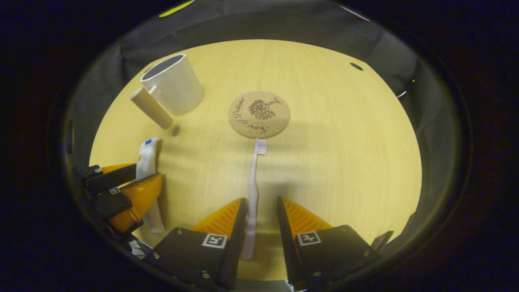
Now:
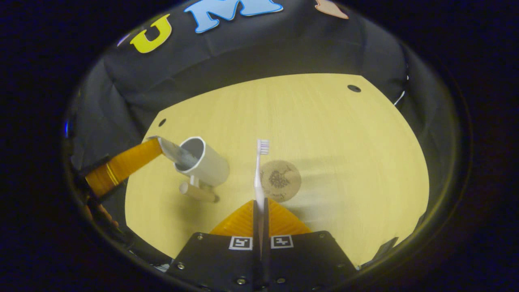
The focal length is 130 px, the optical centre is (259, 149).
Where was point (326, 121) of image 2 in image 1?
[323, 77]
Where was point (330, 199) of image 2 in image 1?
[326, 147]
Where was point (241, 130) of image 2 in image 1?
[229, 70]
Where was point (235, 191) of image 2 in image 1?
[203, 123]
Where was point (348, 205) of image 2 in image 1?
[347, 160]
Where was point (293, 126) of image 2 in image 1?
[288, 72]
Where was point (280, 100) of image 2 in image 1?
[278, 54]
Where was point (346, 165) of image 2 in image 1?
[343, 116]
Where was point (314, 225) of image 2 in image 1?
[304, 180]
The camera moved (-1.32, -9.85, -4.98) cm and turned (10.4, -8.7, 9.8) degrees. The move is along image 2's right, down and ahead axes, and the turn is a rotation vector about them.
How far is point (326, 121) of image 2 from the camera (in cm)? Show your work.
Same point in image 1: (323, 77)
Lens distortion: too large to triangulate
Depth ~ 30.4 cm
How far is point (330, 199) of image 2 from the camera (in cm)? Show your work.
Same point in image 1: (326, 147)
Lens distortion: too large to triangulate
Depth ~ 20.4 cm
